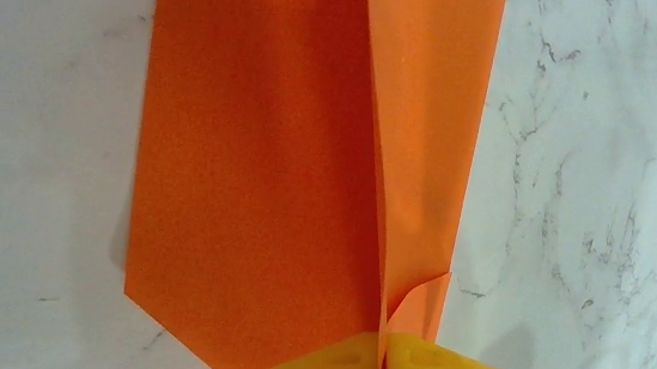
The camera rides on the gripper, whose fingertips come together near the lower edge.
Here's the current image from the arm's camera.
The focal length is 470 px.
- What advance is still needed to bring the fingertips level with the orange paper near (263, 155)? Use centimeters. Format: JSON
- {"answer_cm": 2.6}
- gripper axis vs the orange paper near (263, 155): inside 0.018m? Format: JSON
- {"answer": false}
